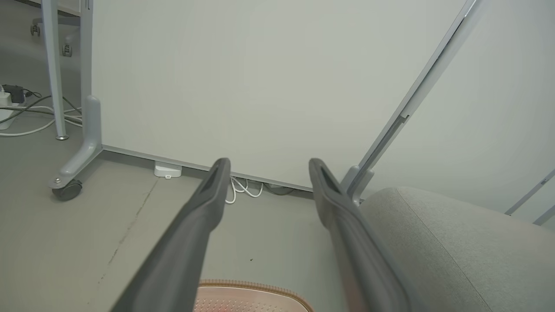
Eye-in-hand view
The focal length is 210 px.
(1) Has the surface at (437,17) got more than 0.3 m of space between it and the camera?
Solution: yes
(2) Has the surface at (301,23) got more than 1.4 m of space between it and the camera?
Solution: no
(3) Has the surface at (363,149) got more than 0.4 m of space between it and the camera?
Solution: yes
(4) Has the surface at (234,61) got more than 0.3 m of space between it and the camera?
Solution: yes
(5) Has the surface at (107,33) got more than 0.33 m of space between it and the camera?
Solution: yes
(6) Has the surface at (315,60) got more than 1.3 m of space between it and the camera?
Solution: no
